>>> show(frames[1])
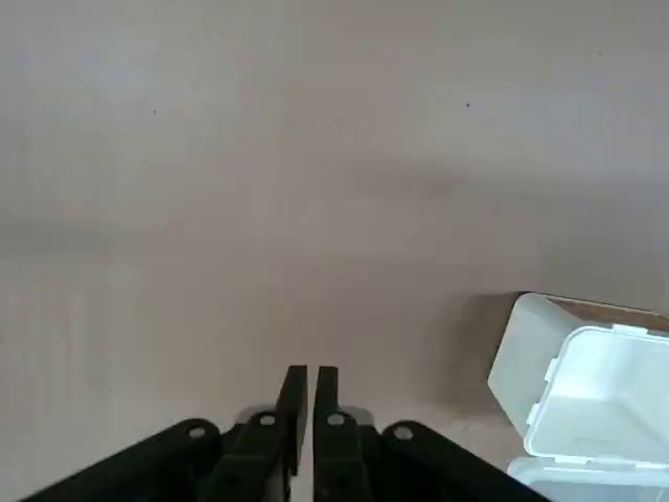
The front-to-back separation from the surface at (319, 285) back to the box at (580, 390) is 7.3 cm.
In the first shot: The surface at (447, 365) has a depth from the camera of 49.2 cm.
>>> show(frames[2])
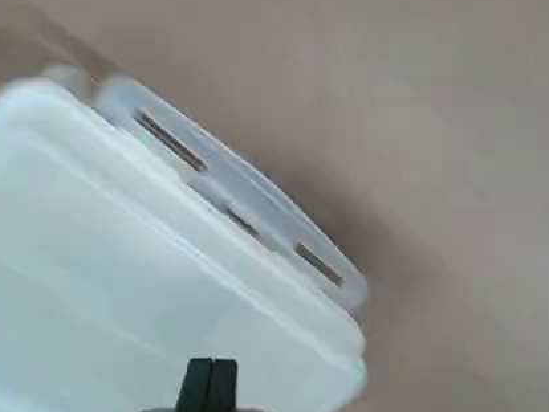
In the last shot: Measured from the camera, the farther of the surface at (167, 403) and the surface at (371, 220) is the surface at (371, 220).
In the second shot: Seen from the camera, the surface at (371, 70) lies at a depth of 34.3 cm.
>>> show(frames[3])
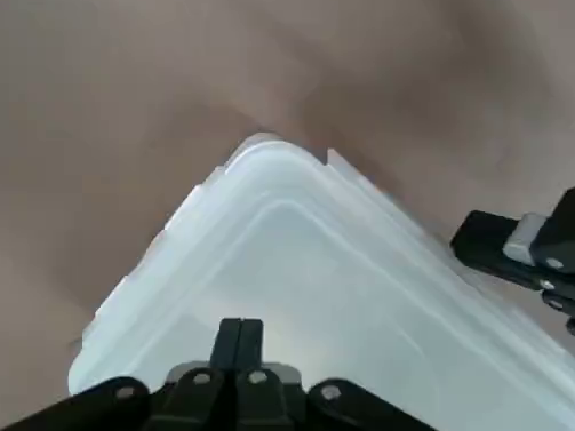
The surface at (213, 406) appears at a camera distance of 10.3 cm.
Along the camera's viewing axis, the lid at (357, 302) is 19.7 cm out.
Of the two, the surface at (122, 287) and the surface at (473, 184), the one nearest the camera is the surface at (122, 287).
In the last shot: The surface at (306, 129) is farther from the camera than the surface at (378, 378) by 4.0 cm.
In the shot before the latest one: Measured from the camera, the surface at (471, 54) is 35.7 cm away.
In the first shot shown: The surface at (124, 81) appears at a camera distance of 36.4 cm.
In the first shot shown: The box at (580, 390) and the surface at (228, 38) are 57.3 cm apart.
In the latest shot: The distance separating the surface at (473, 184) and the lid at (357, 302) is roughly 14.9 cm.
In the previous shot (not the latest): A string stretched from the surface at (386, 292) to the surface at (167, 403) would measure 19.7 cm.
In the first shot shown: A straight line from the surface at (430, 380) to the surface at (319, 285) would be 18.7 cm long.
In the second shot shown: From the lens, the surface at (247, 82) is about 32.5 cm away.
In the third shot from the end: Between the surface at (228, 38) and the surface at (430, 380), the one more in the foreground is the surface at (228, 38).
